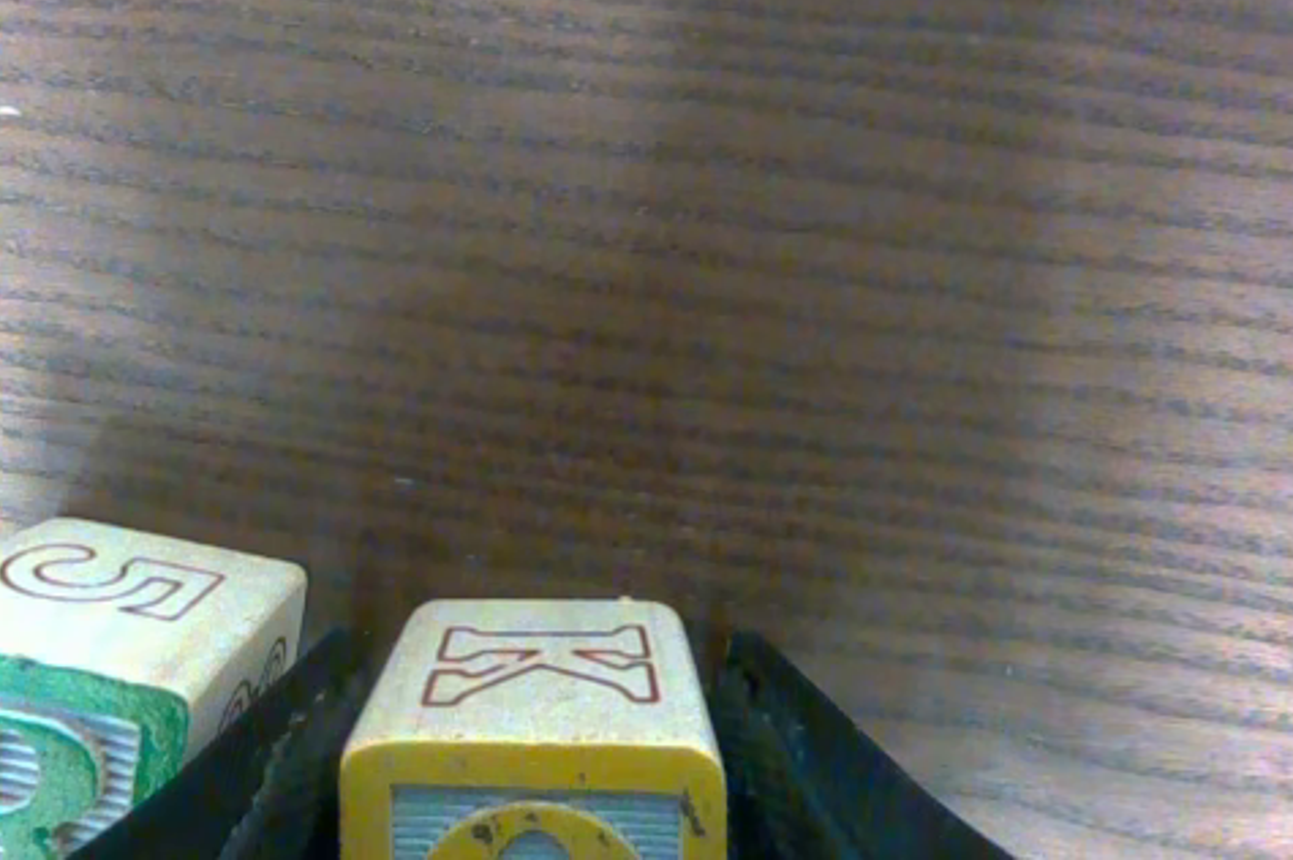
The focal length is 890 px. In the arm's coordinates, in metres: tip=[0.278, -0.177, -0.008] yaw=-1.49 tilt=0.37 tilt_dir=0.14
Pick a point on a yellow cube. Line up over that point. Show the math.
Yellow cube: at (534, 749)
Spot straight below the gripper: (523, 684)
Offset right in the image ≈ 0.003 m
Offset up in the image ≈ 0.007 m (measured in the arm's xy plane; from this camera angle, the point appears below the landing spot)
Image right, in the arm's axes = (cos(yaw), sin(yaw)) = (cos(-1.49), sin(-1.49)) = (0.081, -0.997)
Image up, in the arm's axes = (-sin(yaw), cos(yaw)) = (0.997, 0.081)
Move = offset right × image right + offset up × image up = 0.003 × (0.081, -0.997) + 0.007 × (0.997, 0.081) = (0.007, -0.002) m
Target = tip + move = (0.278, -0.177) + (0.007, -0.002) = (0.285, -0.179) m
Distance to move = √(0.007² + (-0.002)²) = 0.007 m
Lined up already (within 0.02 m)? 0.007 < 0.02, so yes
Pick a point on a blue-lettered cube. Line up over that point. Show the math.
Blue-lettered cube: at (44, 673)
Spot straight below the gripper: (523, 684)
Offset right in the image ≈ -0.036 m
Offset up in the image ≈ 0.012 m
Image right, in the arm's axes = (cos(yaw), sin(yaw)) = (cos(-1.49), sin(-1.49)) = (0.081, -0.997)
Image up, in the arm's axes = (-sin(yaw), cos(yaw)) = (0.997, 0.081)
Move = offset right × image right + offset up × image up = -0.036 × (0.081, -0.997) + 0.012 × (0.997, 0.081) = (0.009, 0.037) m
Target = tip + move = (0.278, -0.177) + (0.009, 0.037) = (0.287, -0.140) m
Distance to move = √(0.009² + 0.037²) = 0.038 m
Lined up already (within 0.02 m)? 0.038 ≥ 0.02, so no
